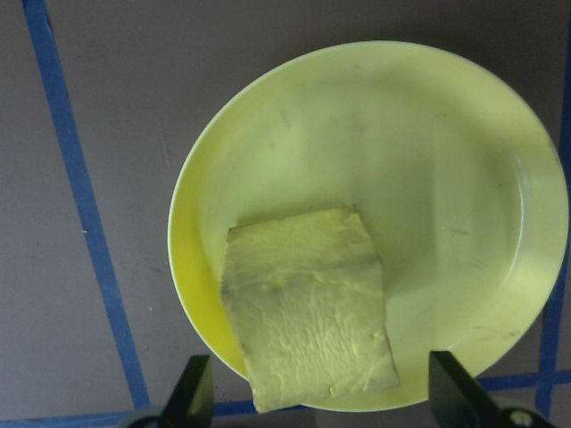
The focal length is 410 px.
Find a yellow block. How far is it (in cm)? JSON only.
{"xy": [308, 308], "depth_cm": 15.7}
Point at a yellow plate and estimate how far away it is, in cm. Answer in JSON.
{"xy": [464, 195], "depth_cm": 20.0}
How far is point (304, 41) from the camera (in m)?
0.18
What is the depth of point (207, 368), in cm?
13.9
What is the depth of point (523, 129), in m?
0.18
